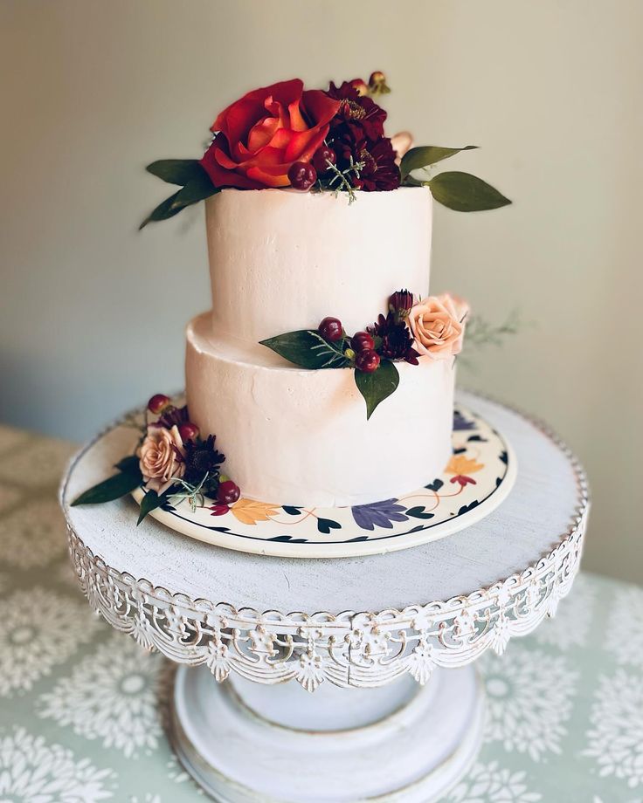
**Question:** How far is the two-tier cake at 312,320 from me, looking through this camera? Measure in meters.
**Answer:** I'd say 0.613 meters.

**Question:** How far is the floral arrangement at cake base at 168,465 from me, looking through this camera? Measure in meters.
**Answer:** I'd say 0.638 meters.

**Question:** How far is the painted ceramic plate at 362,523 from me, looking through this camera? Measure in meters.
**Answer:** I'd say 0.619 meters.

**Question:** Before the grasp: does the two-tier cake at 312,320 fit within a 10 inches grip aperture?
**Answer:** yes

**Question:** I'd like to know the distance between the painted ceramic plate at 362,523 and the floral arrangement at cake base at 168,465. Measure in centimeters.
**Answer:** Roughly 12.7 centimeters.

